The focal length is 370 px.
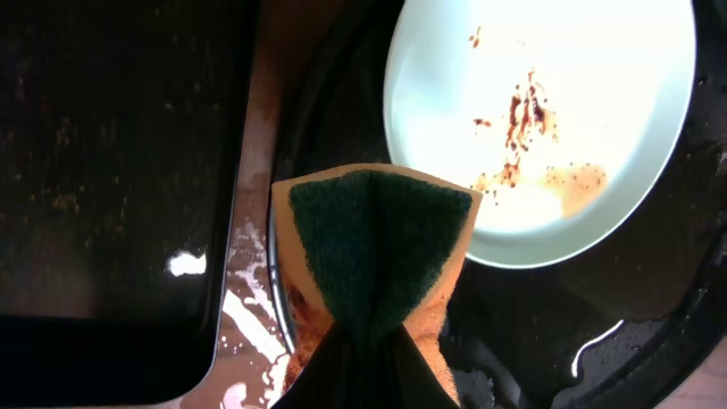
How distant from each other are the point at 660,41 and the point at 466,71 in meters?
0.122

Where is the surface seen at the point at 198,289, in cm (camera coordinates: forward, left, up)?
(18.2, 8.3, -4.2)

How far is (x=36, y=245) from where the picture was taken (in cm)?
15.8

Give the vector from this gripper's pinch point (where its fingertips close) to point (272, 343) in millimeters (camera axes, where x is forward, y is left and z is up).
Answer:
(107, 51, -43)

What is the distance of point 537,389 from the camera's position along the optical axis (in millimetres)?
270

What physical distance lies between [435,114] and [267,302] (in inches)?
5.24

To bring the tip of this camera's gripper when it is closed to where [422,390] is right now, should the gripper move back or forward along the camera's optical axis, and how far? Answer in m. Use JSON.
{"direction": "back", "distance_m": 0.036}

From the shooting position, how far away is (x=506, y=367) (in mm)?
255

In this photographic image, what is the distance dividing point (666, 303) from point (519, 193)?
178 mm

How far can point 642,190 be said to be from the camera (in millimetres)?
225

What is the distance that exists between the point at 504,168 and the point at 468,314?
0.308 feet

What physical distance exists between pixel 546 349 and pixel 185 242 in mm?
247

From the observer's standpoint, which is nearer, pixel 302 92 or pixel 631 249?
pixel 302 92

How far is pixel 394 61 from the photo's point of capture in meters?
0.180

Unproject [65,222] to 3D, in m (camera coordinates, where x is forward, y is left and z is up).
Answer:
(0.159, 0.131, -0.007)

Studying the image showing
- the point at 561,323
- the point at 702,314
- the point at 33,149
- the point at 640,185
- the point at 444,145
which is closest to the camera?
the point at 33,149

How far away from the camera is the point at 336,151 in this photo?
0.184m

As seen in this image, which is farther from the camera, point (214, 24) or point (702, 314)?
point (702, 314)

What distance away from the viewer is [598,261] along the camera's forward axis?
254mm

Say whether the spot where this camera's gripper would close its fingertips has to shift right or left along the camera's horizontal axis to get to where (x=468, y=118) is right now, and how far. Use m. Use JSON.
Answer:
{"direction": "right", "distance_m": 0.056}

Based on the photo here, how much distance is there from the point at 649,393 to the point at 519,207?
0.724 feet

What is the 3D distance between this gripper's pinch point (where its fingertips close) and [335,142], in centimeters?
10.9

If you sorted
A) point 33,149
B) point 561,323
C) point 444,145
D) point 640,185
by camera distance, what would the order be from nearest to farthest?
point 33,149 → point 444,145 → point 640,185 → point 561,323

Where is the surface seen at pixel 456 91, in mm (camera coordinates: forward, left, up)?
(192, -47, 59)

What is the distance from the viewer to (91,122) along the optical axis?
0.499ft

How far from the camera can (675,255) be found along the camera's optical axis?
10.80 inches

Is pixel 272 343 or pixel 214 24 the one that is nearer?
pixel 214 24
